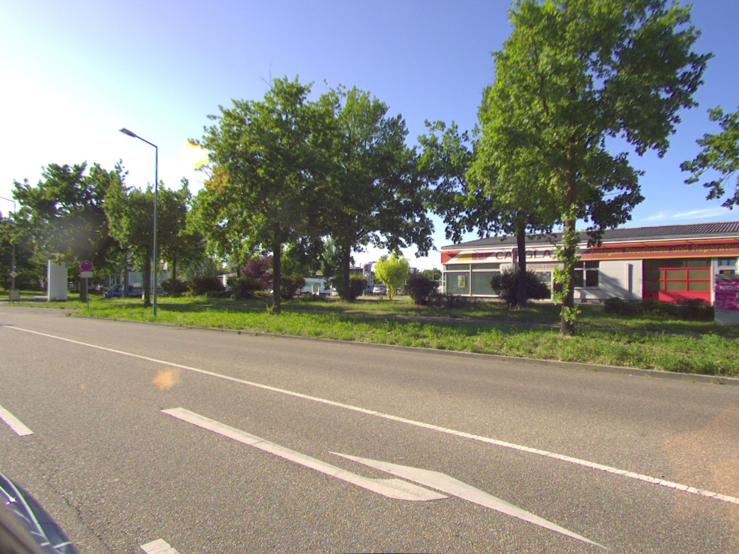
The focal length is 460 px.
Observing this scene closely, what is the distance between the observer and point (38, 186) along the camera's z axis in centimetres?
3402

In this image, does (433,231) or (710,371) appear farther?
(433,231)

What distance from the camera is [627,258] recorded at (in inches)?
1103

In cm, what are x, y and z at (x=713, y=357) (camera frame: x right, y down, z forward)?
(673, 153, 872)

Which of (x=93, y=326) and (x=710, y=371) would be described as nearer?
(x=710, y=371)

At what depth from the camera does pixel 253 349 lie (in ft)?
40.6

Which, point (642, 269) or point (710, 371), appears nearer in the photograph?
point (710, 371)

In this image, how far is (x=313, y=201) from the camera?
17474mm

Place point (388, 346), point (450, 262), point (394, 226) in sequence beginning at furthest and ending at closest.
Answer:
point (450, 262), point (394, 226), point (388, 346)

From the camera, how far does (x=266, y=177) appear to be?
637 inches

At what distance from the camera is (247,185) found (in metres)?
17.1

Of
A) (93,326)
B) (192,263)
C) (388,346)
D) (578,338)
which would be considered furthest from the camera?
(192,263)

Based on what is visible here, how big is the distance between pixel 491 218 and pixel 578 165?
8952 millimetres

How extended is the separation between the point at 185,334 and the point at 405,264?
26.3m

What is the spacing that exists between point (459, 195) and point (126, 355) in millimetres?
14570

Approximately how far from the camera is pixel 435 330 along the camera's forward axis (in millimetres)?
13556

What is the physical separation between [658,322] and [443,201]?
9.84 meters

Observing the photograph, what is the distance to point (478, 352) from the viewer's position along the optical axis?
1103 cm

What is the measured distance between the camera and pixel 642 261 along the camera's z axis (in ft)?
90.4

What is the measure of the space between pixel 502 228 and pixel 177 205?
63.6ft

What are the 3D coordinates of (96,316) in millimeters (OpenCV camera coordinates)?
(-14469, 2048, 25241)

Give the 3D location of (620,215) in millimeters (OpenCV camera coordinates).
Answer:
(10491, -2496, 18755)

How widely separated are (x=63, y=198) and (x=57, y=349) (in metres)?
27.1
